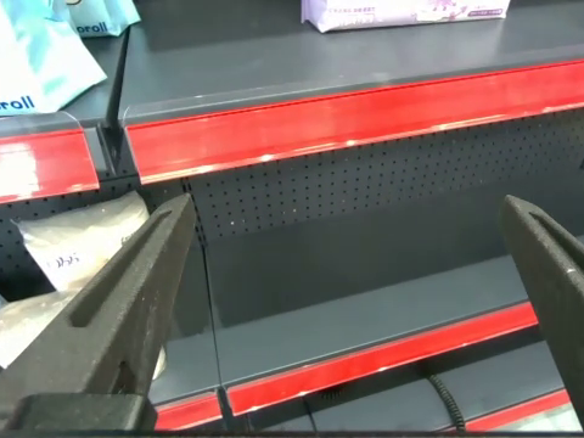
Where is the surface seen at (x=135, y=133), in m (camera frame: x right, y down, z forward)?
(-0.104, -0.057, 0.275)

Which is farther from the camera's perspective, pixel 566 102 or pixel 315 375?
pixel 315 375

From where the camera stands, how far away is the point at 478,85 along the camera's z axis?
12.26 inches

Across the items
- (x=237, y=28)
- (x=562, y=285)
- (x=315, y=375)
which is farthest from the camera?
(x=315, y=375)

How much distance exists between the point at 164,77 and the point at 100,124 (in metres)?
0.073

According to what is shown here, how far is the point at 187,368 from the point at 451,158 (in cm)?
61.3

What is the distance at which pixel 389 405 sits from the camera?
869 millimetres

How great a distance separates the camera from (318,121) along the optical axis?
0.294 m

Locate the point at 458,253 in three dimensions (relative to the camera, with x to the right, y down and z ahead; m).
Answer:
(0.302, 0.064, 0.713)

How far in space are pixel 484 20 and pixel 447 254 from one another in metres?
0.417

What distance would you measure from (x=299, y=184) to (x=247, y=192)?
0.318 ft

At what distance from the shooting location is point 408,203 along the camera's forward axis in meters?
0.821

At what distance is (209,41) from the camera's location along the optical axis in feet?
1.263

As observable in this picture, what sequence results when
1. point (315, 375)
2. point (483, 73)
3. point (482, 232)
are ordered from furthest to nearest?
point (482, 232)
point (315, 375)
point (483, 73)

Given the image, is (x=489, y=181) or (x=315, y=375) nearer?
(x=315, y=375)

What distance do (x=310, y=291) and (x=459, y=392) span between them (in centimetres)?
49.4

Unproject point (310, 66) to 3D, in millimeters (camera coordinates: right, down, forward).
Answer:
(15, -123, 326)

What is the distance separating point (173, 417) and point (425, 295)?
42.0 centimetres

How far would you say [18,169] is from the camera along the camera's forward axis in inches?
10.78

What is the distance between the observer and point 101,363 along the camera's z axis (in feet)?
0.249

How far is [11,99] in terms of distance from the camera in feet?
0.884

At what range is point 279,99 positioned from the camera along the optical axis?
28.6 centimetres

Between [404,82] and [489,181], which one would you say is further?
[489,181]
